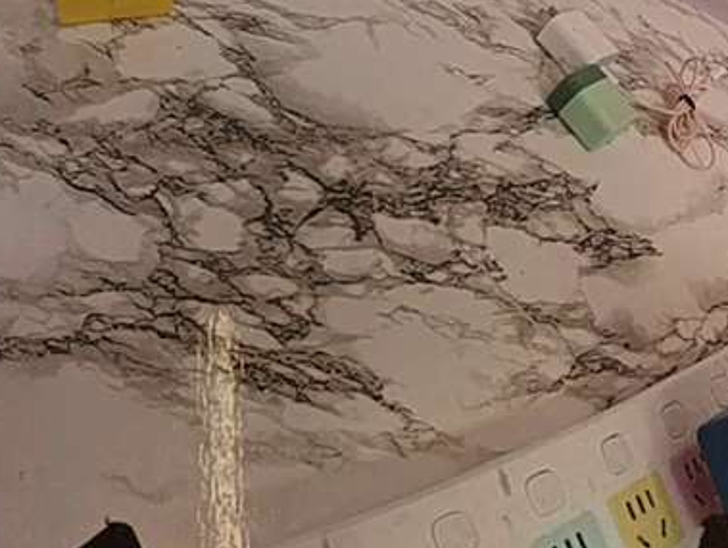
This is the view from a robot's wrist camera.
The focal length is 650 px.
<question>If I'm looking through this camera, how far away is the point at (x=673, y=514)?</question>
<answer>9.4 inches</answer>
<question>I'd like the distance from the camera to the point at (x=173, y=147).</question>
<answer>10.6 inches</answer>
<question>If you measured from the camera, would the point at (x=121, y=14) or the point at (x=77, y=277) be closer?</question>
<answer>the point at (x=77, y=277)</answer>
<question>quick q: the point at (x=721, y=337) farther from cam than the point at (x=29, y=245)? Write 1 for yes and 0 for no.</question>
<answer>1</answer>
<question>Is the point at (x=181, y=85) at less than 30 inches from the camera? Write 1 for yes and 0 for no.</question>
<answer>1</answer>
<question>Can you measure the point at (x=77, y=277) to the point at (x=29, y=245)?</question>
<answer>0.9 inches</answer>
